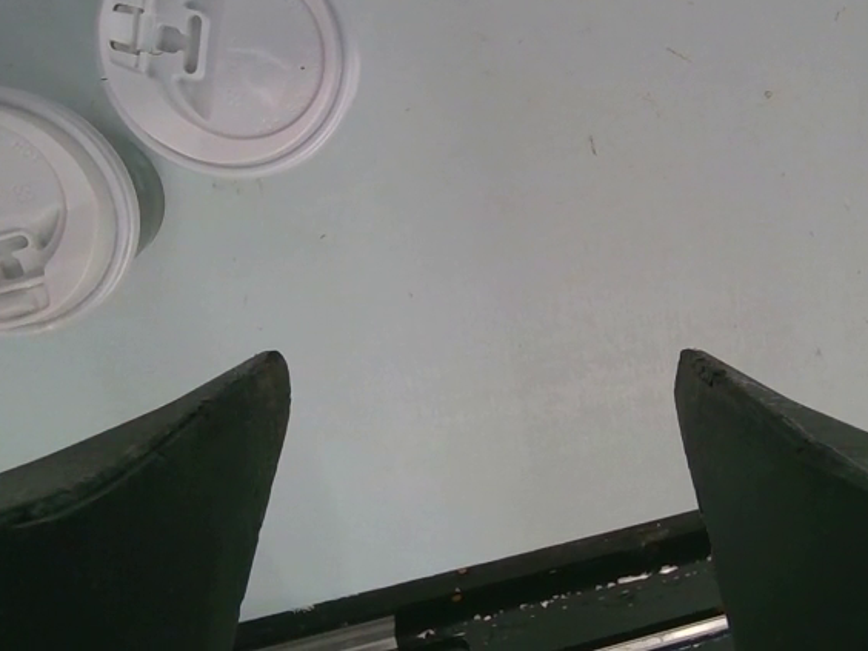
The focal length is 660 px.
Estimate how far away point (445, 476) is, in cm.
39.0
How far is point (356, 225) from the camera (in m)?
0.350
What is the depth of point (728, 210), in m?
0.380
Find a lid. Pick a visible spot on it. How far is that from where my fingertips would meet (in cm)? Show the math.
Where the fingertips would meet: at (481, 363), depth ~ 14.9 cm
Lid: at (228, 70), depth ~ 23.4 cm
Forward = object depth - fingertip depth = 23.4 - 14.9 = 8.5 cm
Right of the fingertips ~ -9.1 cm
Down from the fingertips ~ -9.4 cm
Straight-line distance = sqrt(forward**2 + right**2 + down**2) = sqrt(8.5**2 + (-9.1)**2 + (-9.4)**2) = 15.6 cm
